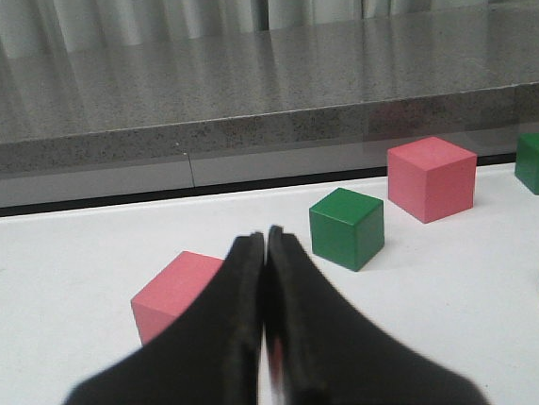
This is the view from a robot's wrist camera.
The breadth of the green cube near (346, 220) is about 6.4 cm.
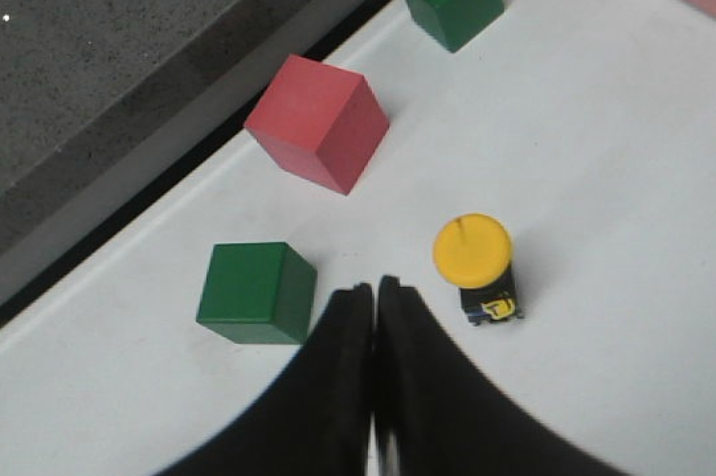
The breadth of the pink cube near (320, 123) is about 8.0 cm.
